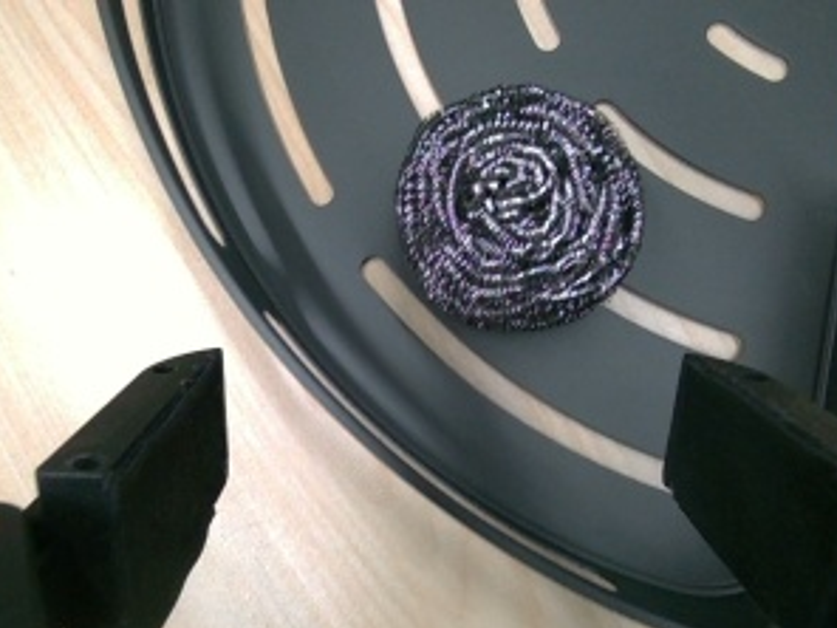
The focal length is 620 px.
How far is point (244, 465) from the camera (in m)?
0.182
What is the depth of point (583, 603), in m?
0.174
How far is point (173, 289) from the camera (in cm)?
18.5
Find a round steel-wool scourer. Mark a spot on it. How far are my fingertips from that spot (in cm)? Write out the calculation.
Where the fingertips would meet: at (435, 375), depth: about 11.2 cm
Round steel-wool scourer: at (518, 190), depth: about 14.0 cm
Forward = object depth - fingertip depth = 14.0 - 11.2 = 2.8 cm
Right of the fingertips: about 2.1 cm
Down from the fingertips: about -4.0 cm
Total distance = sqrt(forward^2 + right^2 + down^2) = sqrt(2.8^2 + 2.1^2 + (-4.0)^2) = 5.3 cm
